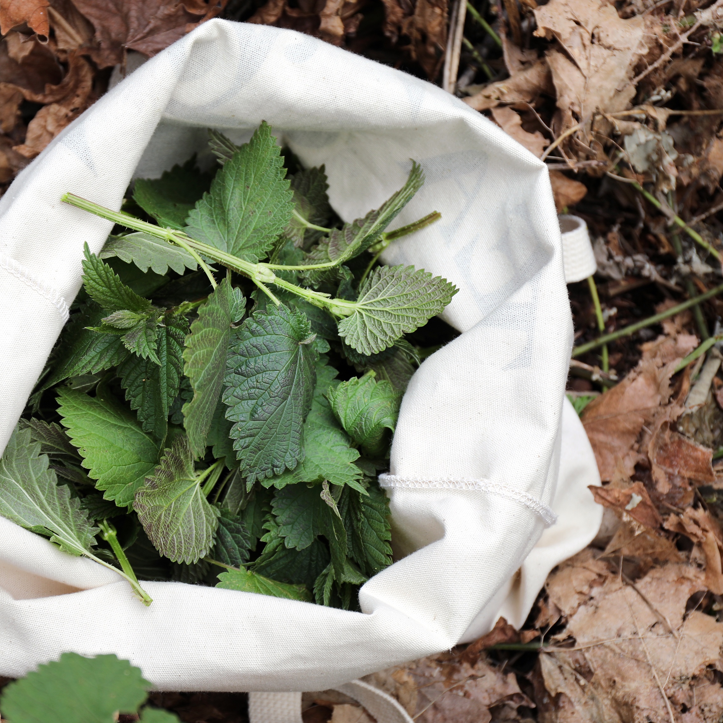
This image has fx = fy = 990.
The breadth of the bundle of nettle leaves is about 20.4 centimeters.
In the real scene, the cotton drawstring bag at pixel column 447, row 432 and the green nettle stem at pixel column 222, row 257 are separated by 12.5 centimeters, point to point.
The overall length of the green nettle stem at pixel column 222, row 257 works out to 13.6 centimeters.
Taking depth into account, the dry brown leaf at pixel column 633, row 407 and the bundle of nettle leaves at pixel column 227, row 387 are 24.3 centimeters apart.
